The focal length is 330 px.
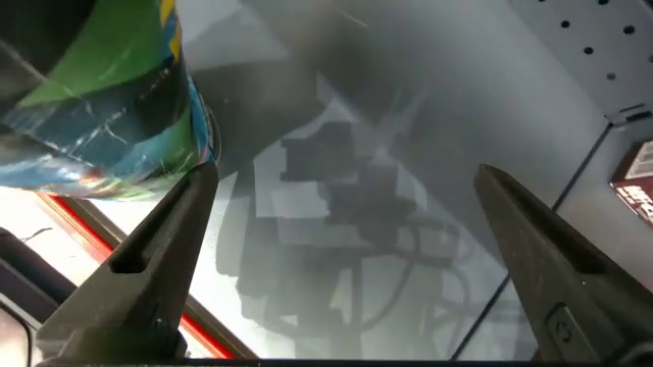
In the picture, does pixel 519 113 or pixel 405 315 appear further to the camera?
pixel 519 113

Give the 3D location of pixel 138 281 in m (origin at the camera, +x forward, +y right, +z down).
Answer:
(0.070, -0.039, 0.021)

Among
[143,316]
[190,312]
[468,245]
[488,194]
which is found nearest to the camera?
[143,316]

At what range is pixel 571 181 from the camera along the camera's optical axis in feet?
0.836

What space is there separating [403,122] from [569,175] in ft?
0.472

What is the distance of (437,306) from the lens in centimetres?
20.8

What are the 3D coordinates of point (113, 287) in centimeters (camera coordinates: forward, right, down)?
(6.9, -4.4, 2.2)

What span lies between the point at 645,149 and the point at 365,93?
0.199 meters

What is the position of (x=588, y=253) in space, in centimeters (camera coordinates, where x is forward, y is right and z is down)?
(8.0, 6.3, 1.7)

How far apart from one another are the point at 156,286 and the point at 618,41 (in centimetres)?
27.6

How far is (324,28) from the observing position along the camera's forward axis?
0.225 meters

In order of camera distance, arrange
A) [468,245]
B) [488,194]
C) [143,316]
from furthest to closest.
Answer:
[468,245] → [488,194] → [143,316]

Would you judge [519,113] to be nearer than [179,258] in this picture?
No

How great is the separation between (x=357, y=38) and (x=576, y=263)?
19.4 centimetres

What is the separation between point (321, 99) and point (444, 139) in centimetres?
9.0

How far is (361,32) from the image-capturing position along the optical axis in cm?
23.1

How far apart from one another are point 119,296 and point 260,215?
12.5 centimetres

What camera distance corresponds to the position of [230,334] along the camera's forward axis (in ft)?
0.592

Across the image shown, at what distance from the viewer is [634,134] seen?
23.3 cm

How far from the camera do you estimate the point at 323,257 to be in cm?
19.6

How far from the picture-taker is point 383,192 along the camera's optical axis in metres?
0.213

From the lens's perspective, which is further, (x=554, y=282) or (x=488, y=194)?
(x=488, y=194)

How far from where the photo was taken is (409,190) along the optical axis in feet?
0.716
